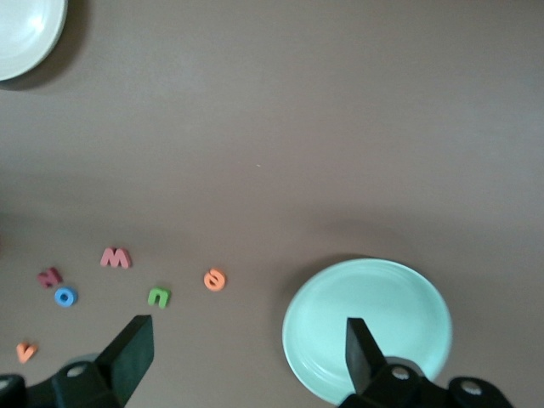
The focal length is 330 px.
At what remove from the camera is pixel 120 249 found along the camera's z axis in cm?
40.9

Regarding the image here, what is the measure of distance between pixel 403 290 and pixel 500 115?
22.7 centimetres

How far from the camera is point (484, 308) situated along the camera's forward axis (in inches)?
15.94

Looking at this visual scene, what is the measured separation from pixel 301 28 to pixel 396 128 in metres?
0.15

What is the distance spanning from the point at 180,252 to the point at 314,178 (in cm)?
19.1

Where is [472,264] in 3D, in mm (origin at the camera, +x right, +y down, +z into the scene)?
(240, 72, 395)

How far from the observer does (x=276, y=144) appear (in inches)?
14.99

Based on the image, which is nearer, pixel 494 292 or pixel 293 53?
pixel 293 53

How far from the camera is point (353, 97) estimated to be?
1.203 feet

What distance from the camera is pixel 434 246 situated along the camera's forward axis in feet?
1.29

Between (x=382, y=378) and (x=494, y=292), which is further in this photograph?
(x=494, y=292)

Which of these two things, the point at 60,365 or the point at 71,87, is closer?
the point at 71,87

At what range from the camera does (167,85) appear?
375 mm

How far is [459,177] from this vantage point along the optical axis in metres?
0.38

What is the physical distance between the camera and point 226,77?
370 millimetres

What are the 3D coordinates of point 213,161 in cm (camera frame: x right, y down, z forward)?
(-7.1, -5.1, 38.9)

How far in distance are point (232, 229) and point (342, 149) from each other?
0.531 ft

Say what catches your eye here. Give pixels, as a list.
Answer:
- green plate [368,326]
